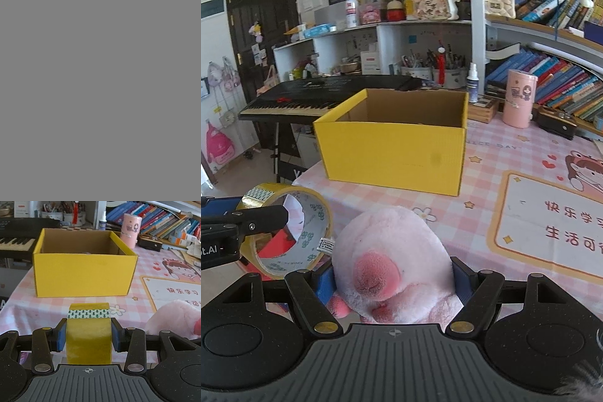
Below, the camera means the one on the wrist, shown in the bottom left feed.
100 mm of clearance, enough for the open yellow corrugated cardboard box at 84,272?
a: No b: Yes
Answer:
a
